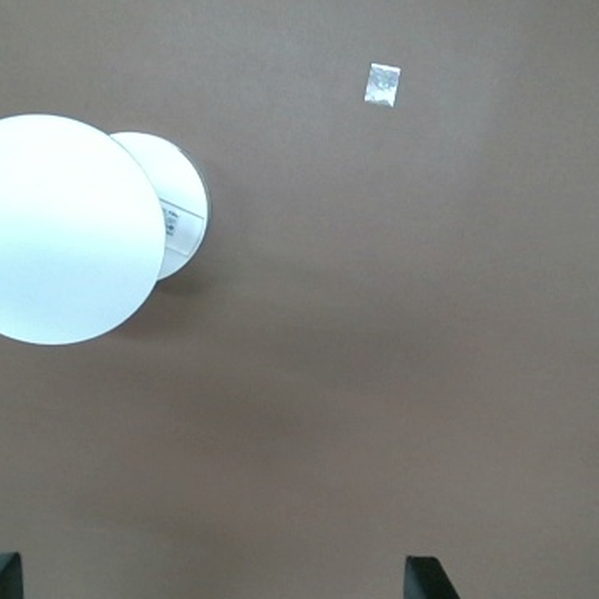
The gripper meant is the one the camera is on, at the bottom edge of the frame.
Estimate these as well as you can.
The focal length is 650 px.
* **the white round-headed stand at (42, 231) ahead of fingertips along the gripper's pointing direction:** 167 mm
* **the white round-headed stand at (42, 231) L/R of the gripper:** left
* **wrist cam up-down from the gripper's centerline to the white round-headed stand at (42, 231):** up by 95 mm
